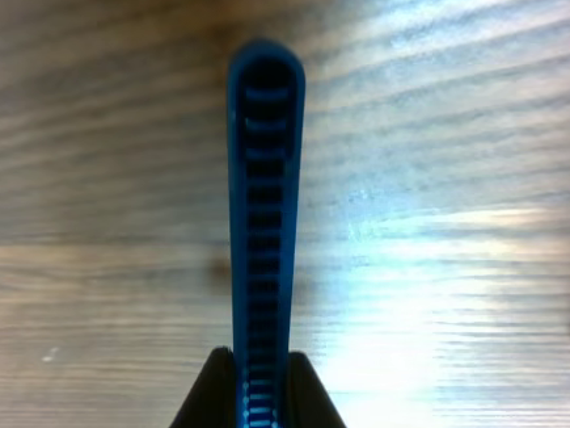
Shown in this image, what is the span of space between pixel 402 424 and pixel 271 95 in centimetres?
14.5

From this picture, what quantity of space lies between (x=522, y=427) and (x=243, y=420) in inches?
5.22

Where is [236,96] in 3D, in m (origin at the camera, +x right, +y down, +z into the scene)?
(-0.009, -0.021, 0.075)

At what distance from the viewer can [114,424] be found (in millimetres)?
172

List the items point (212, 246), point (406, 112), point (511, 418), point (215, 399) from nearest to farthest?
point (215, 399)
point (406, 112)
point (212, 246)
point (511, 418)

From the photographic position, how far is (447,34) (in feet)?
0.28

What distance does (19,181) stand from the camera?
10.7cm

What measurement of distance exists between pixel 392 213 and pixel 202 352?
81mm

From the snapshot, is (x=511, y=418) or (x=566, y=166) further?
(x=511, y=418)

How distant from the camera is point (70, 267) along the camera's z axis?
0.404 ft

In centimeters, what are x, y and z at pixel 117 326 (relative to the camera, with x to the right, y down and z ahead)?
(-5.5, 3.7, 13.8)

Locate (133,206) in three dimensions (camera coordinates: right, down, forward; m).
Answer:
(-0.040, -0.002, 0.111)

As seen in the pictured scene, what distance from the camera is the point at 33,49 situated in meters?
0.09

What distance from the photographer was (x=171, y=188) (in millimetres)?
107

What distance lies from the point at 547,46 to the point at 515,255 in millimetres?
55

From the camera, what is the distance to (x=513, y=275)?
0.397 ft

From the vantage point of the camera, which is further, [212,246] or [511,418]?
[511,418]

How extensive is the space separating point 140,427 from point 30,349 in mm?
57

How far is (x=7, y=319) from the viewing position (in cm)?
13.7

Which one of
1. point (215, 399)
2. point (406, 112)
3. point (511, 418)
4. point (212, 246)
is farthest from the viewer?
point (511, 418)

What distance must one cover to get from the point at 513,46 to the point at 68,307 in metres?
0.14

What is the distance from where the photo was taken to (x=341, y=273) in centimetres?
12.2
